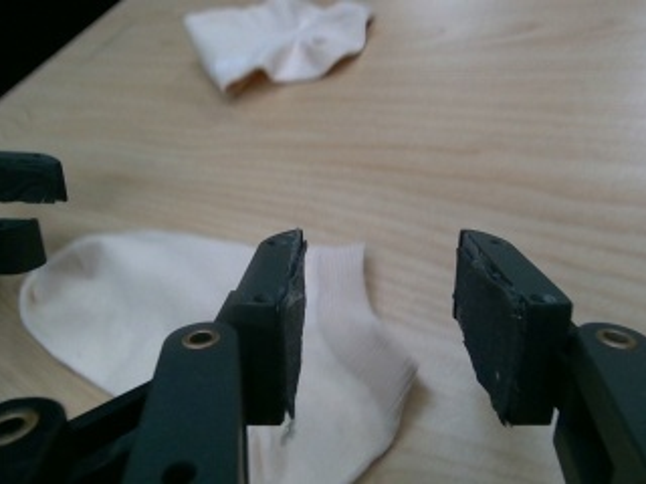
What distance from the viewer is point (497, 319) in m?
0.077

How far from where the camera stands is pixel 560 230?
0.144 meters

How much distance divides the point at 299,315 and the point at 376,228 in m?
0.092

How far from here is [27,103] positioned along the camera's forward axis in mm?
407

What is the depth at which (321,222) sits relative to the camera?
0.611 feet

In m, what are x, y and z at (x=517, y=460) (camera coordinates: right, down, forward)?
(0.050, 0.056, 0.110)

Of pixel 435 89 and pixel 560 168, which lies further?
pixel 435 89

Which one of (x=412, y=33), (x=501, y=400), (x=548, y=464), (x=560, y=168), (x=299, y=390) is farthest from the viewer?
(x=412, y=33)

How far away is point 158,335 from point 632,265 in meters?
0.166

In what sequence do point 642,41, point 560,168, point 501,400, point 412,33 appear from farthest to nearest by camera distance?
point 412,33, point 642,41, point 560,168, point 501,400

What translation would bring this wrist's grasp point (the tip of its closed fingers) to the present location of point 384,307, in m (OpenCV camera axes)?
(0.006, 0.016, 0.039)

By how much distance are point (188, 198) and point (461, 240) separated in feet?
0.550

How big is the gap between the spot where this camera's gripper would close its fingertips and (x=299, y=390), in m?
0.053

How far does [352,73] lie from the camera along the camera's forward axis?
24.9 cm

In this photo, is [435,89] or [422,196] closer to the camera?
[422,196]

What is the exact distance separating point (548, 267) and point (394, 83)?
133mm

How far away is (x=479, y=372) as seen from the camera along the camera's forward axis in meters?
0.088

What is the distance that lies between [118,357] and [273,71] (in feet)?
0.596

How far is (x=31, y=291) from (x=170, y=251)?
0.084 m

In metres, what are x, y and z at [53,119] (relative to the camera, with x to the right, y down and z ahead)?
(-0.215, -0.098, 0.361)

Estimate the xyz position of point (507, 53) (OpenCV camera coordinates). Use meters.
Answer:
(0.092, -0.094, 0.212)

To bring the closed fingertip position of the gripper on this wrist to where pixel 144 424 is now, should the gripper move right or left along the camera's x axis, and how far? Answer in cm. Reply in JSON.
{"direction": "left", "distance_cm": 3.6}

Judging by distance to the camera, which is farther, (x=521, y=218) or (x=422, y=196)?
(x=422, y=196)

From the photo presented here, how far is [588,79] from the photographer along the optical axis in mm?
182

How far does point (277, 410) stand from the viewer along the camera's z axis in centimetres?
7.5

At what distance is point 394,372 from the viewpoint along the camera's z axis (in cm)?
13.1

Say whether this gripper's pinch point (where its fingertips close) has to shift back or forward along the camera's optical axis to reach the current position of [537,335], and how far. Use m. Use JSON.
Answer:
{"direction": "back", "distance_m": 0.042}
